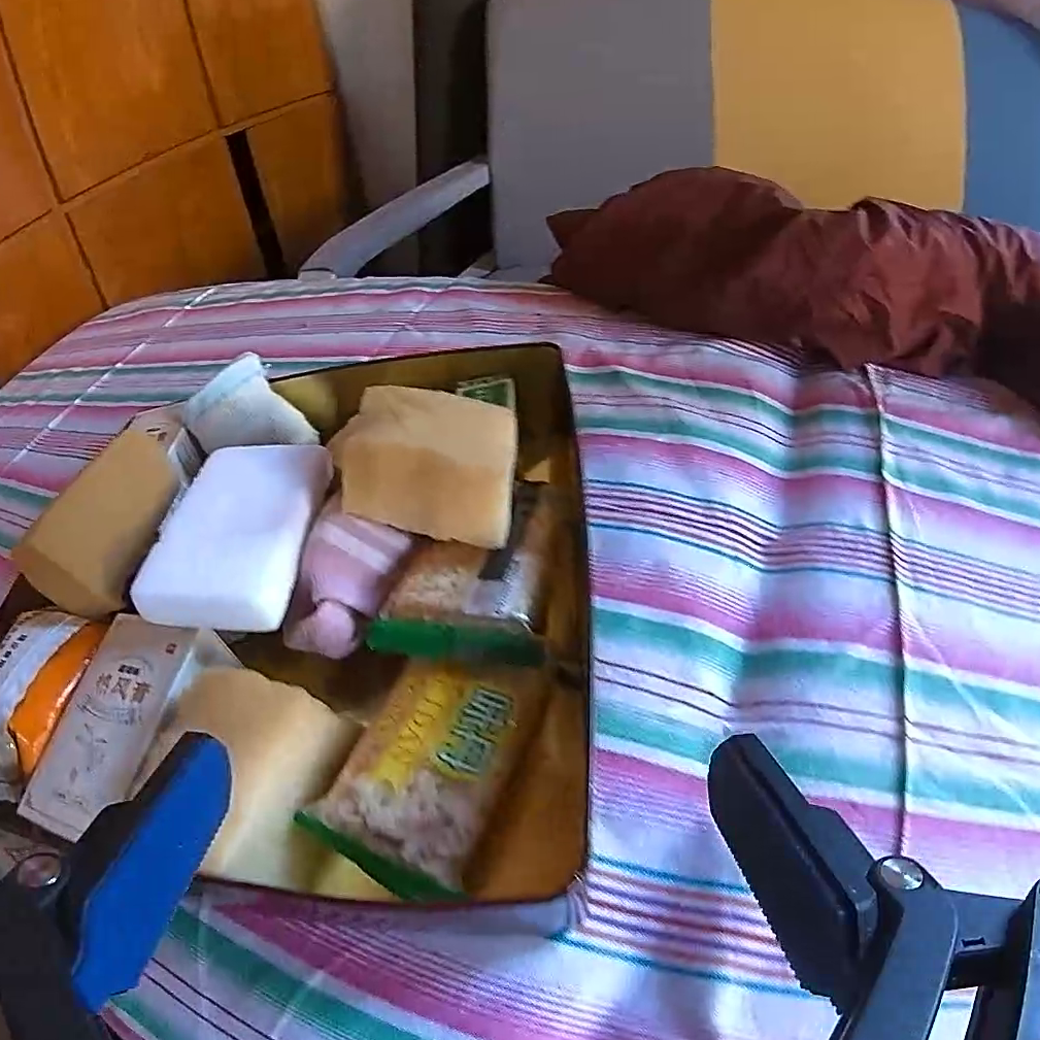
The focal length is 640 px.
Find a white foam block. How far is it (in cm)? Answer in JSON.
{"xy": [230, 538], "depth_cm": 22.8}
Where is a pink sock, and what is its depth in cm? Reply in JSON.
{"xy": [348, 569], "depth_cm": 23.7}
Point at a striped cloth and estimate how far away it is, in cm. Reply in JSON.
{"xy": [936, 662], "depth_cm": 20.9}
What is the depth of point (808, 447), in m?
0.315
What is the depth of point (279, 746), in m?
0.177
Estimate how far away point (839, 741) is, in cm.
19.8
